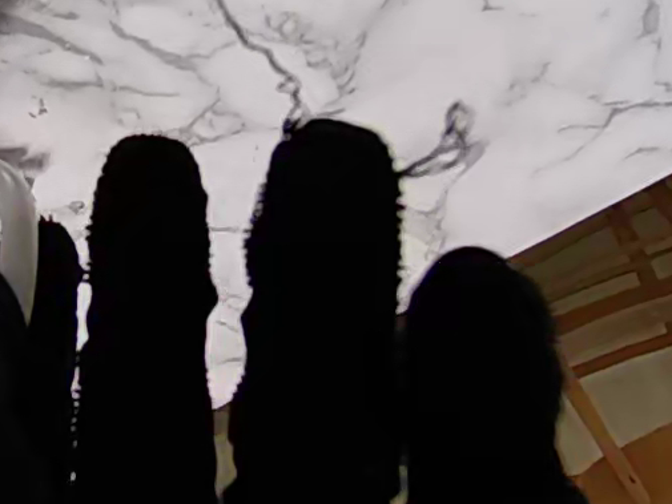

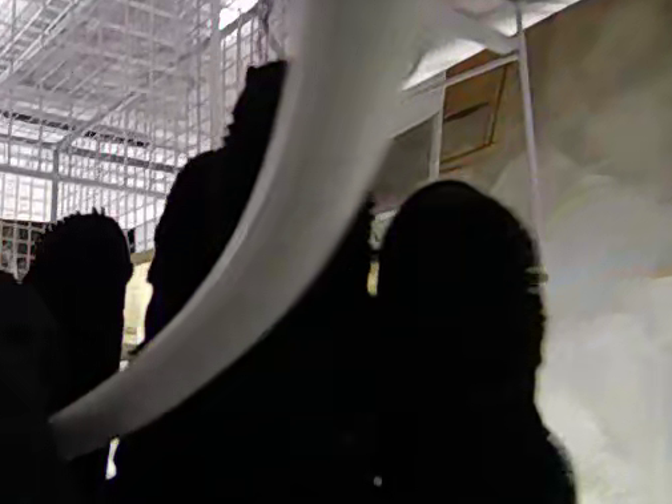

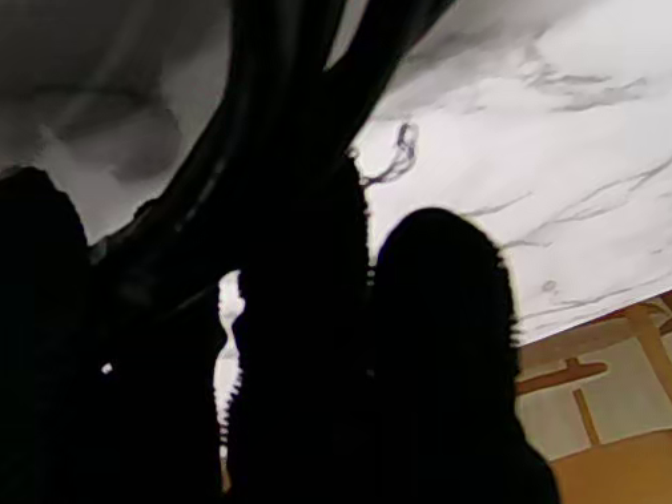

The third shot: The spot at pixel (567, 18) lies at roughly 13 centimetres from the camera.
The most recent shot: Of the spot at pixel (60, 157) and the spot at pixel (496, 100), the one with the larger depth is the spot at pixel (496, 100).
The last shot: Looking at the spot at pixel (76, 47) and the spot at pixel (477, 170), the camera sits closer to the spot at pixel (76, 47).
